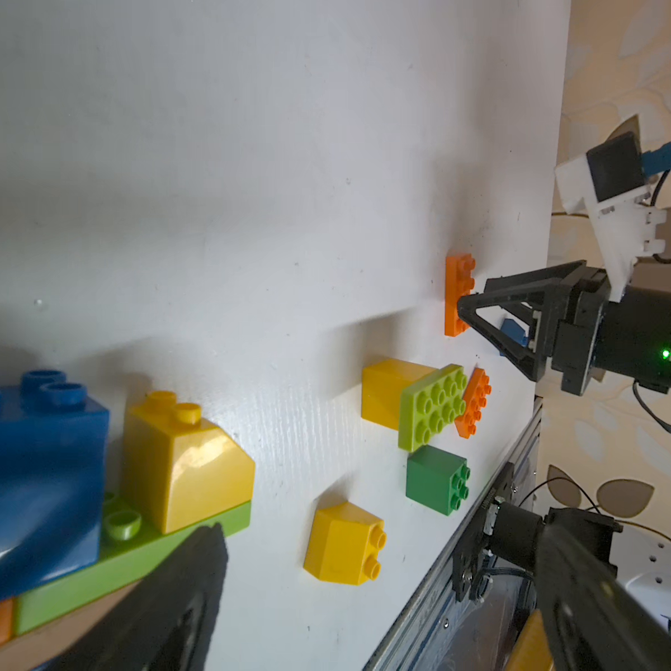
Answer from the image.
Q1. left or right of the jaws: the thin lime plate located at x=135, y=552
A1. left

Q2. How much distance separates the camera from the thin lime plate located at x=135, y=552, in m?
A2. 0.10

Q3. As viewed from the wrist camera, by how much is the thin lime plate located at x=135, y=552 above or below the gripper's line, in m?
A3. down 0.01

